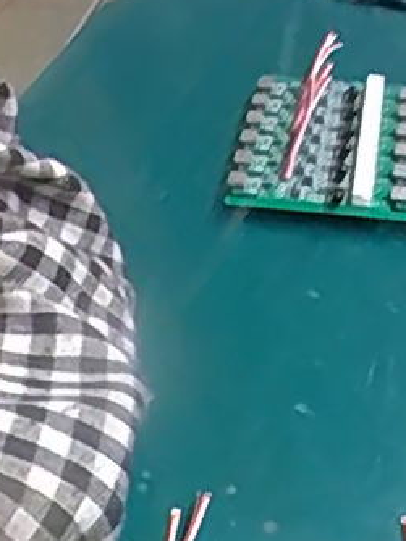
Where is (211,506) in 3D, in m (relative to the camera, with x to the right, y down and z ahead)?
(0.002, 0.067, 0.266)

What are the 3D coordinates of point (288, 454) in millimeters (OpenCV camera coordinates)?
(26, 55, 283)

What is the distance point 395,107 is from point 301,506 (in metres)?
0.22

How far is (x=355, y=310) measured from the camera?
1.099 ft

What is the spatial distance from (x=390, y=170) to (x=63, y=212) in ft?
0.48

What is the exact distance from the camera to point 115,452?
20.0 cm

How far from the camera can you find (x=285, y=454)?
0.926 ft

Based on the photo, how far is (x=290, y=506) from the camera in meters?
0.27

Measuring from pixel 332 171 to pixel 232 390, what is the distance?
116 millimetres

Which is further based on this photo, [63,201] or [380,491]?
[63,201]

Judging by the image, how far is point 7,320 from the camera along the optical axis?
0.772 feet

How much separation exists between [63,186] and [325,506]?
4.88 inches

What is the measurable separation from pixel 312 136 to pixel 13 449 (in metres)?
0.26

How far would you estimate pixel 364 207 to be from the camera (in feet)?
1.21

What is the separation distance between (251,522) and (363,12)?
0.34 metres

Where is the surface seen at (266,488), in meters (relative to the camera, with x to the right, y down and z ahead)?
(0.018, 0.063, 0.271)

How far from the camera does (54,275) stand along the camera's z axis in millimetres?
261

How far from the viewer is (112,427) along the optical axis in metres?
0.20

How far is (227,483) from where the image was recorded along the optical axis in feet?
0.89
